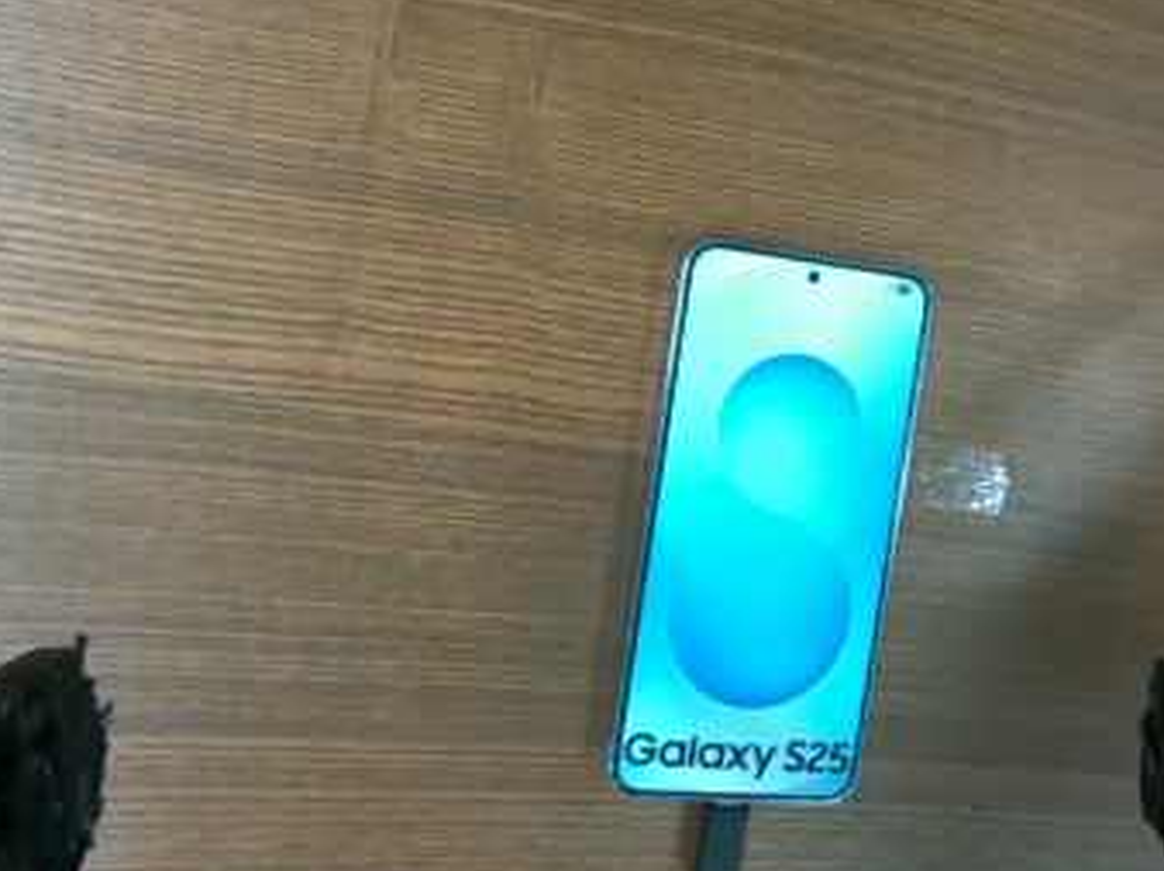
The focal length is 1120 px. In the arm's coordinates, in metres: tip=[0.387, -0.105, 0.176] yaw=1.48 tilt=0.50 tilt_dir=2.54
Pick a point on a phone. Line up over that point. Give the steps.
Phone: pixel (797, 332)
Going straight down, the gripper lands at: (440, 435)
Gap right in the picture: about 0.091 m
Gap up in the picture: about 0.027 m
Picture right, in the arm's axes = (cos(yaw), sin(yaw)) = (cos(1.48), sin(1.48)) = (0.091, 0.996)
Picture up, in the arm's axes = (-sin(yaw), cos(yaw)) = (-0.996, 0.091)
Move = gap right * picture right + gap up * picture up = 0.091 * (0.091, 0.996) + 0.027 * (-0.996, 0.091) = (-0.019, 0.093) m
Goal = tip + move = (0.387, -0.105) + (-0.019, 0.093) = (0.368, -0.012) m
Length of the move = sqrt((-0.019)^2 + 0.093^2) = 0.095 m
Already lined up (within 0.02 m)? 0.095 >= 0.02, so no
